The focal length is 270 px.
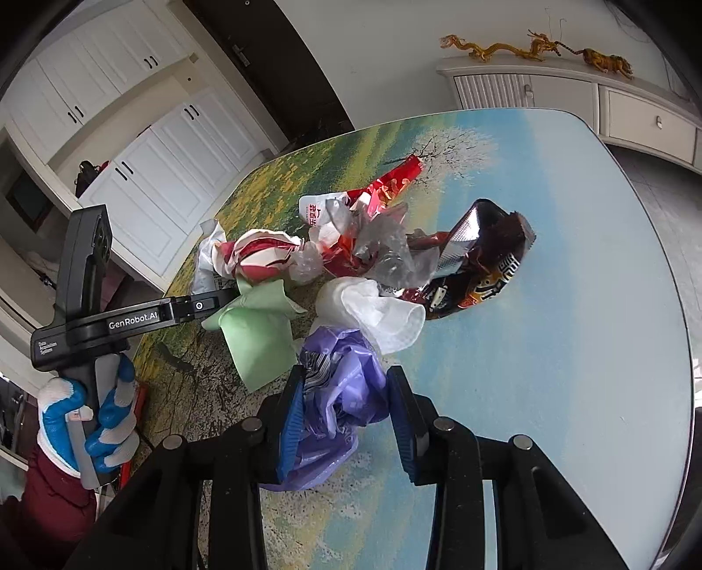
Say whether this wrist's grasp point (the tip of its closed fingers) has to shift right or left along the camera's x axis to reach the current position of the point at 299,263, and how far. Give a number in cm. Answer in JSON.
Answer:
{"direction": "left", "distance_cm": 3.1}

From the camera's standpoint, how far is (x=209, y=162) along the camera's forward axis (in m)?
1.669

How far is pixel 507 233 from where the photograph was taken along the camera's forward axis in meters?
0.102

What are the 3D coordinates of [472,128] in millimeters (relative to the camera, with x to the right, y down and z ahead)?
(142, -200, 232)

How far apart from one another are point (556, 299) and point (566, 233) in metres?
0.054

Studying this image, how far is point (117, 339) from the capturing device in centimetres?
11.6

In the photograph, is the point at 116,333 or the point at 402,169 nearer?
the point at 116,333

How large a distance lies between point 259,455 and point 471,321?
120 mm

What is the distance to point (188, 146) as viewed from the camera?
58.28 inches

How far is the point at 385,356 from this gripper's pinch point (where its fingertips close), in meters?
0.028

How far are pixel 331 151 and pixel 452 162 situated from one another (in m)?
0.195

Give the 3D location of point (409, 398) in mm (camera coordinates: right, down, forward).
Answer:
(22, 33, 91)

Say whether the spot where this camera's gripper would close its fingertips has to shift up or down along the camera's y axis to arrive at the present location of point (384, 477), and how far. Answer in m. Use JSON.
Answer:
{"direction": "down", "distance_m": 0.048}

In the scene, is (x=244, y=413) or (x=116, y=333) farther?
(x=244, y=413)

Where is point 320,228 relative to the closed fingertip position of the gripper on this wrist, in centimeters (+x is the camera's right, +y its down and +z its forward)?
(-1.9, -8.9, 4.9)

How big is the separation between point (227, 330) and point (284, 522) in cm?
13.3

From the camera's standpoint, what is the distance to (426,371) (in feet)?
0.435

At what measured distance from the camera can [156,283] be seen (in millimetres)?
1506

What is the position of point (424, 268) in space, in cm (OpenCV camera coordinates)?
(3.7, -1.8, 12.3)

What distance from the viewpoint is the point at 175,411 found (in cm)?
20.4

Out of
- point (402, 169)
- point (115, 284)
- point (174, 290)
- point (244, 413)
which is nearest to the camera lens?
point (244, 413)

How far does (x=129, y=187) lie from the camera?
3.888 ft

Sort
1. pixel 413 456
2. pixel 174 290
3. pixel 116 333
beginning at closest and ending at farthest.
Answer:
pixel 413 456 → pixel 116 333 → pixel 174 290

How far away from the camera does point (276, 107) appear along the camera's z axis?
5.946ft

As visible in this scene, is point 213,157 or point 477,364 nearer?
point 477,364

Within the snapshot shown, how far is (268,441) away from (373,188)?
193 millimetres

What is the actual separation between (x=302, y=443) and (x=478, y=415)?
8.2 centimetres
